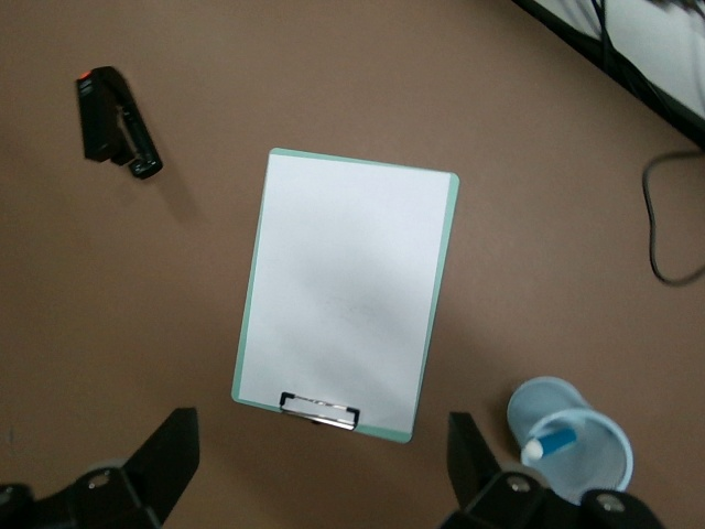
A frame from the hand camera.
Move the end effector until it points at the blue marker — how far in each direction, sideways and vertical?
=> right 16.9 centimetres and down 11.5 centimetres
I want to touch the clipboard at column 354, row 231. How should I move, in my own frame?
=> right 1.3 centimetres, up 6.1 centimetres and forward 33.4 centimetres
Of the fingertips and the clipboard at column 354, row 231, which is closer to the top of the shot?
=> the clipboard at column 354, row 231
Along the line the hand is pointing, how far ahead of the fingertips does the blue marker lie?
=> approximately 18.1 centimetres
